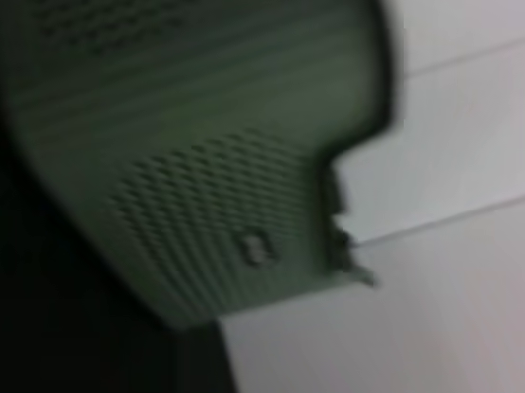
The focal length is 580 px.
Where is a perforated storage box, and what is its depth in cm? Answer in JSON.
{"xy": [194, 186], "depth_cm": 32.8}
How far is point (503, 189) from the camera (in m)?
0.974
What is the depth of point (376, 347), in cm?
94.1
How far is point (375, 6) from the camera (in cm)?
26.0
